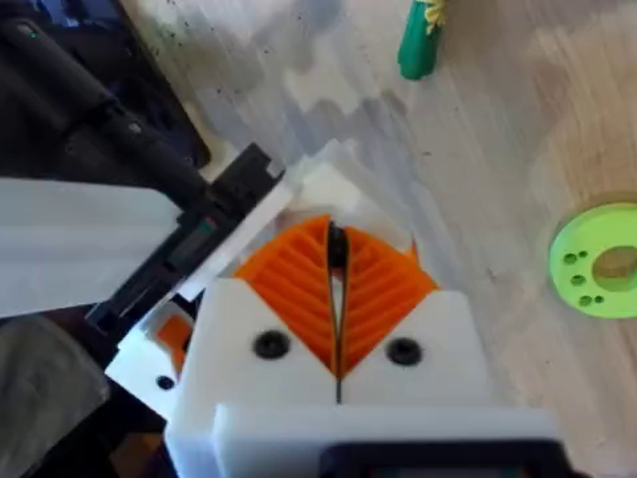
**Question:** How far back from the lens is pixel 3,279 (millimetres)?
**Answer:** 159 millimetres

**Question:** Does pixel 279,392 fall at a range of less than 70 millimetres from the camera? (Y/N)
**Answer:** N

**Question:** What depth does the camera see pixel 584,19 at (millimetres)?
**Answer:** 295 millimetres

